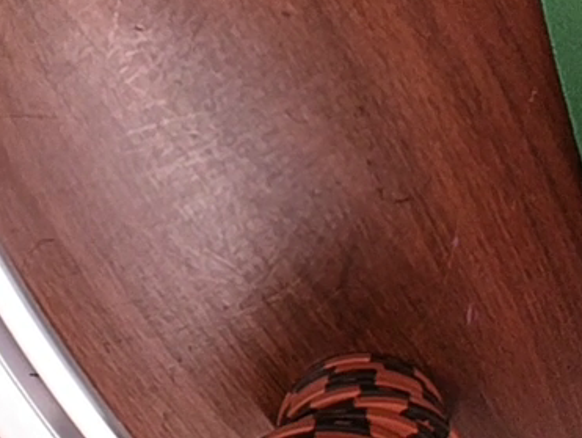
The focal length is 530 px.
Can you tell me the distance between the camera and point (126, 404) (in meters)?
0.124

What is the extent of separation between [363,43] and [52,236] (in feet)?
0.272

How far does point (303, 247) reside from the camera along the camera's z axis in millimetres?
112

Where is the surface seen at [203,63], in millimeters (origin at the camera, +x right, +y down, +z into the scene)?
(-19, -32, 107)

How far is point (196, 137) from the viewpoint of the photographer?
0.362 ft

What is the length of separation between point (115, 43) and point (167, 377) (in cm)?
7.8

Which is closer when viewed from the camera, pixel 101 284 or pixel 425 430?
pixel 425 430

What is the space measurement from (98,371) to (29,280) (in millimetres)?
28

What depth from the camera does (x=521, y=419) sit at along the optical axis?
0.372ft

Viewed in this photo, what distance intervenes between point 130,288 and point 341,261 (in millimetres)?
48

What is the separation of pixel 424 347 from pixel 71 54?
4.05 inches

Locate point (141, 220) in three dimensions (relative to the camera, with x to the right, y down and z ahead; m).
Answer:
(-0.033, 0.000, 0.115)

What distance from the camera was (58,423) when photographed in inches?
5.04

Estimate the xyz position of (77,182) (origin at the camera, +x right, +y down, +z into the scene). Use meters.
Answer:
(-0.049, -0.008, 0.115)

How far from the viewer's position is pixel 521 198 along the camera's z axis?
10.4cm

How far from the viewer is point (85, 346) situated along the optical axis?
123 millimetres

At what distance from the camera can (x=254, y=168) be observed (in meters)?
0.110

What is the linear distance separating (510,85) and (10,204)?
118 millimetres

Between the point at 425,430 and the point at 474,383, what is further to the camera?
the point at 474,383

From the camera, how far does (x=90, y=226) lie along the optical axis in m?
0.117
